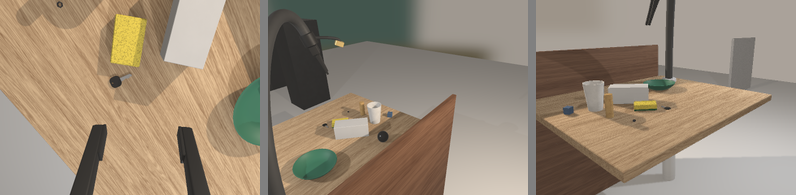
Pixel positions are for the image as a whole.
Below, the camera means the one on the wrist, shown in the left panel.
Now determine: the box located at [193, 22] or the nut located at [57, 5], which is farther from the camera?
The nut
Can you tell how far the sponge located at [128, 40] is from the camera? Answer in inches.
16.2 in
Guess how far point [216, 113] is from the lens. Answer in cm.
48.2 cm
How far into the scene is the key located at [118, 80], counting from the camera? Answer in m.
0.461 m
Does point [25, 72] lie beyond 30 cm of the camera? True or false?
True
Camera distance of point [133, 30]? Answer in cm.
40.4 cm
